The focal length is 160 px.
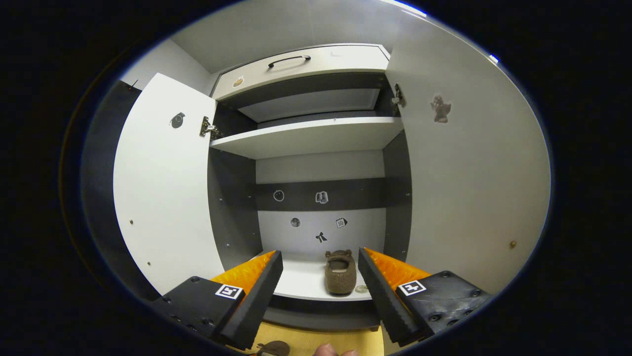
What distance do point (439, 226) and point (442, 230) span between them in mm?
11

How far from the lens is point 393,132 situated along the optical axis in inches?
12.97

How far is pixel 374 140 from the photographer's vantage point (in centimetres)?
40.0

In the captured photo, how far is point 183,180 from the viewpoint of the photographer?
248 millimetres

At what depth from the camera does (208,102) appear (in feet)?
0.96

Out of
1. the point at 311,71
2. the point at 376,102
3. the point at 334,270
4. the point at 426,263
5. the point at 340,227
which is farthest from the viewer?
the point at 340,227

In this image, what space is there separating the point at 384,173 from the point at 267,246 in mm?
584

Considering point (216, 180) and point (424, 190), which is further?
point (216, 180)

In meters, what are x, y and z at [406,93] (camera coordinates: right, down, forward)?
(0.155, -0.175, 0.203)

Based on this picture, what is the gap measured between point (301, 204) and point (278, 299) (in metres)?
0.41

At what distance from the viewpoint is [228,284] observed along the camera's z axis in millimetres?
72

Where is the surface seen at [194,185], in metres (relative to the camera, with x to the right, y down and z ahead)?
(-0.281, 0.008, 0.282)

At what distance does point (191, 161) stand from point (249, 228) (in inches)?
14.33

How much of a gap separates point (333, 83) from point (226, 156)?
15.20 inches

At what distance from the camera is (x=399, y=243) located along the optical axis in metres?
0.35

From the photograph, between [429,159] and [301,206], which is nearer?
[429,159]

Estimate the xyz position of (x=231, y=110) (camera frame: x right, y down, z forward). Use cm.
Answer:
(-27.4, -26.0, 40.6)

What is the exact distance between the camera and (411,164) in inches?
10.02

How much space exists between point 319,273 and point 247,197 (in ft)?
1.29

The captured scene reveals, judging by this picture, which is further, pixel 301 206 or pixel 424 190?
pixel 301 206

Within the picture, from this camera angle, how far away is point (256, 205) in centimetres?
61.1

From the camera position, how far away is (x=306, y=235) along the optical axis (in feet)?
1.91

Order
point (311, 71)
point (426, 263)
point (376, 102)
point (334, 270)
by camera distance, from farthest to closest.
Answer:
point (376, 102), point (334, 270), point (311, 71), point (426, 263)
